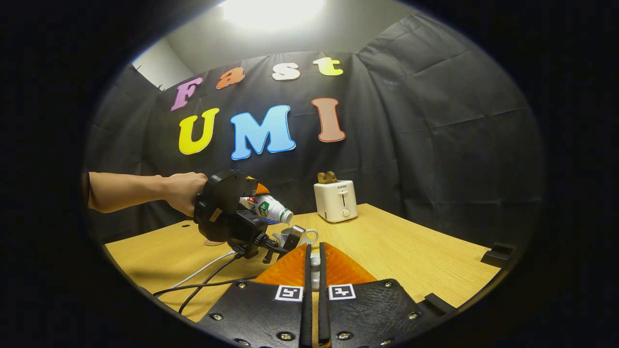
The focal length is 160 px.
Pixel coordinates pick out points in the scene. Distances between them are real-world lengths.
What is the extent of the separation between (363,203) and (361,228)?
37.9 centimetres

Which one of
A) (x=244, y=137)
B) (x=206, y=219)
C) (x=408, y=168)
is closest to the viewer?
(x=206, y=219)

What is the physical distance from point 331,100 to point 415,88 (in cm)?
51.4

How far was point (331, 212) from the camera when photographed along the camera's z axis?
55.7cm

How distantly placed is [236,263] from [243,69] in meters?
1.37

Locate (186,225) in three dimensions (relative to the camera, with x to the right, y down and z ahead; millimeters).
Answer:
(-747, 324, 665)

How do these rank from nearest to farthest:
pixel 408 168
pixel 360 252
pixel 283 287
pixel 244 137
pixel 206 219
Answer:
pixel 283 287 < pixel 206 219 < pixel 360 252 < pixel 408 168 < pixel 244 137

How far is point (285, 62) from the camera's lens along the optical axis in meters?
0.88

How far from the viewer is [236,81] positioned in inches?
32.39

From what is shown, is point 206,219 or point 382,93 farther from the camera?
point 382,93

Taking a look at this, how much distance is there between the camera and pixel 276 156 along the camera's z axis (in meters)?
0.79

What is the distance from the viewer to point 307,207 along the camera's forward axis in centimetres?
81.2

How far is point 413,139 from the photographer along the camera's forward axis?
58.9 centimetres

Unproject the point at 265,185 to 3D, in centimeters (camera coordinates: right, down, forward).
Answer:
(-23.4, 4.6, 78.6)

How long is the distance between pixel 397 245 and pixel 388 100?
2.694ft

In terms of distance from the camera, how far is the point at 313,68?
0.88 m

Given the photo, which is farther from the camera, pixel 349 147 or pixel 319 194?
pixel 349 147

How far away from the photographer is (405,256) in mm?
221

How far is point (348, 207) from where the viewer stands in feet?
1.81

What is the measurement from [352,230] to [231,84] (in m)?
1.24

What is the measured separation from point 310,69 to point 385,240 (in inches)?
48.56

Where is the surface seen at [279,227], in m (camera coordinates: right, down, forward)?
(-0.126, 0.231, 0.601)

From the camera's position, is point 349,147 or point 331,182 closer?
point 331,182
